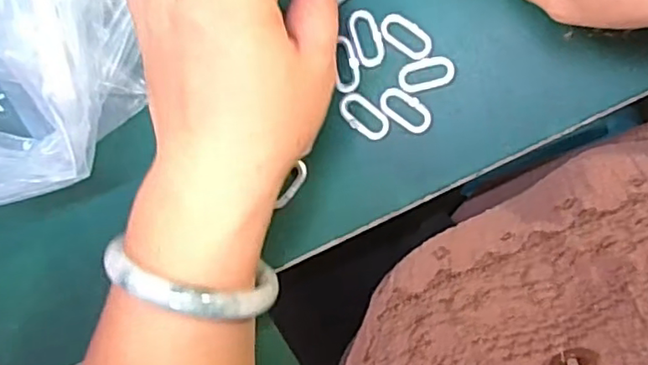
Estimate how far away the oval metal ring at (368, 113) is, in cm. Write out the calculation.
Opposite edges: (341, 100), (387, 134)
True span ≈ 2.7 cm
Span in the image = √((387 - 341)² + (134 - 100)²) = 57 px
Focal length ≈ 600 px
Distance = focal length × true span / span in the image = 600 × 2.7 / 57 = 28.4 cm
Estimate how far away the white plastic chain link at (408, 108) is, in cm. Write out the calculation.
Opposite edges: (382, 93), (429, 127)
True span ≈ 2.7 cm
Span in the image = √((429 - 382)² + (127 - 93)²) = 58 px
Distance = focal length × true span / span in the image = 600 × 2.7 / 58 = 27.9 cm
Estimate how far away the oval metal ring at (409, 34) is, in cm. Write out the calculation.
Opposite edges: (382, 21), (430, 54)
True span ≈ 2.7 cm
Span in the image = √((430 - 382)² + (54 - 21)²) = 58 px
Distance = focal length × true span / span in the image = 600 × 2.7 / 58 = 27.9 cm
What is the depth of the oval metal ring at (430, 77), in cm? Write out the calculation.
Opposite edges: (398, 84), (455, 67)
True span ≈ 2.8 cm
Span in the image = √((455 - 398)² + (84 - 67)²) = 59 px
Distance = focal length × true span / span in the image = 600 × 2.8 / 59 = 28.5 cm
